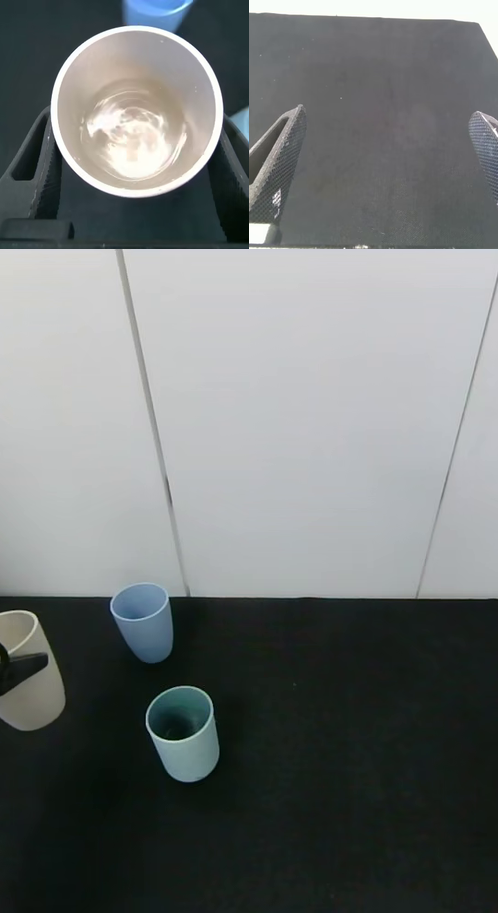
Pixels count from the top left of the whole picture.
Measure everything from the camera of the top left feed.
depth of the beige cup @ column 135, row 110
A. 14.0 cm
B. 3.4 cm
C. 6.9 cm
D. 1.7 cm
A
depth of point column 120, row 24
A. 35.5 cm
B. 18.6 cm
A
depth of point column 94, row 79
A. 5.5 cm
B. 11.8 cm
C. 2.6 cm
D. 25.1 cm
B
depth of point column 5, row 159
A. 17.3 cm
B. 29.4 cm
B
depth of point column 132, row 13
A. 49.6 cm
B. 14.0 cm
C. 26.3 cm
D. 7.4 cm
C
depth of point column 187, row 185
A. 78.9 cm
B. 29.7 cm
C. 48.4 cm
B
